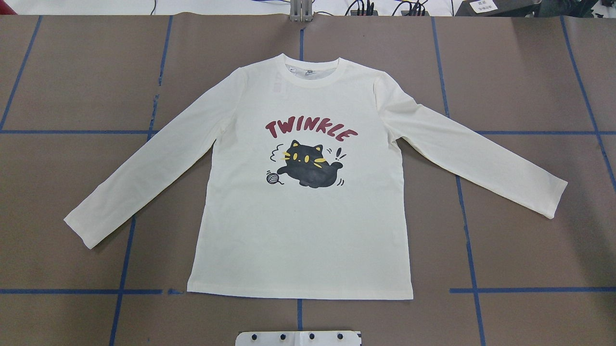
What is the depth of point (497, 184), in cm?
85.1
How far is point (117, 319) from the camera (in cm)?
73.1
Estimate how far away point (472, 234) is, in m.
0.81
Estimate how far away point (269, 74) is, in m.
0.96
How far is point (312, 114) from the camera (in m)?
0.92
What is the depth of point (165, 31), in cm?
101.8
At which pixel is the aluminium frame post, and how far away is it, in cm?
(301, 10), 99.1 cm
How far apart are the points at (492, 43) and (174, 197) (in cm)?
101.0
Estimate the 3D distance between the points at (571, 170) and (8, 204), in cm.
140.8
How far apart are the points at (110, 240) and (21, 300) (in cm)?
20.9
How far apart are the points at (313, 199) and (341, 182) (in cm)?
8.5
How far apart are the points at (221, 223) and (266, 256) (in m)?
0.14
